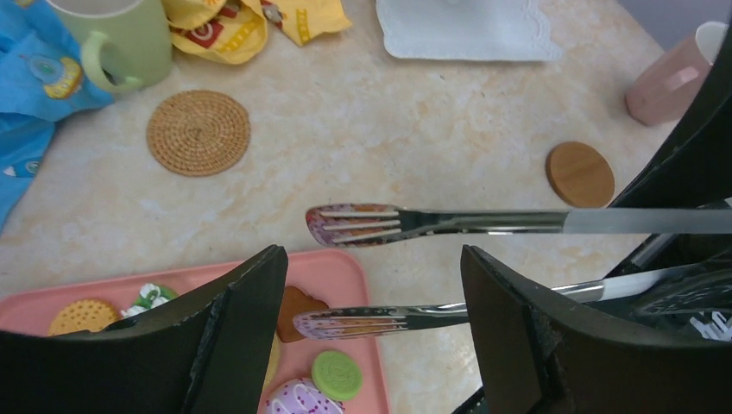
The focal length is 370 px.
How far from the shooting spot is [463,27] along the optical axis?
0.500m

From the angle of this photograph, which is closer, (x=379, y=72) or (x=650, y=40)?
(x=379, y=72)

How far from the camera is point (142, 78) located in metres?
0.367

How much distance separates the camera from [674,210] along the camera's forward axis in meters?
0.183

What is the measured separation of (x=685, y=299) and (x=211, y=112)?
0.402m

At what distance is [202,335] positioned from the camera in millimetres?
78

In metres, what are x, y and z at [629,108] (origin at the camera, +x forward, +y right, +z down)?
(0.509, 0.356, -0.137)

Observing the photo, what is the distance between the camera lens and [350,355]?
1.090 feet

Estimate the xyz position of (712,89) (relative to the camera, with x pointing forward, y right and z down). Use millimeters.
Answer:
(154, 142, -49)

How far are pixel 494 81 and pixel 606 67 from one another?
193 millimetres

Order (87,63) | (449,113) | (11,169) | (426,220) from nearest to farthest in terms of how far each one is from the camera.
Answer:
(426,220) < (87,63) < (11,169) < (449,113)

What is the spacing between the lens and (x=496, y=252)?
0.401 metres

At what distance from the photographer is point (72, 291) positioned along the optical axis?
0.303m

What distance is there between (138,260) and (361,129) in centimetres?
25.3

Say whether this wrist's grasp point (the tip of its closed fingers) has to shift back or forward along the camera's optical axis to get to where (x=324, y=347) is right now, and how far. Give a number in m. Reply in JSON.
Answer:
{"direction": "forward", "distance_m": 0.181}

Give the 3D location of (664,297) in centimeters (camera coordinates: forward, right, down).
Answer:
(16.2, 12.8, 4.0)

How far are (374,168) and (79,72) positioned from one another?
29.2cm

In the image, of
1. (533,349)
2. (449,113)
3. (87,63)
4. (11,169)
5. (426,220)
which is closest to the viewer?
(533,349)

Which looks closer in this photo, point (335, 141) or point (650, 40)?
point (335, 141)

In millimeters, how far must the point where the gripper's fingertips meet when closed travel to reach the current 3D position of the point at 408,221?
45

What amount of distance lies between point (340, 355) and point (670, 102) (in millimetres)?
501

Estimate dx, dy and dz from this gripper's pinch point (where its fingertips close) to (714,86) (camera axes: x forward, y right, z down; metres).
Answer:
(0.004, 0.142, -0.069)

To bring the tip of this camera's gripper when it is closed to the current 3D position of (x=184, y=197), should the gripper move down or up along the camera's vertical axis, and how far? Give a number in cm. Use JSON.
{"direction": "up", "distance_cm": 2.9}

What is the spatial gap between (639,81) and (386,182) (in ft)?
1.255

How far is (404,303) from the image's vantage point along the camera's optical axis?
0.362 metres

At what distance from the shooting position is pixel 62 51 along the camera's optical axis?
0.343 m

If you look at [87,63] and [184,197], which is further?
[184,197]
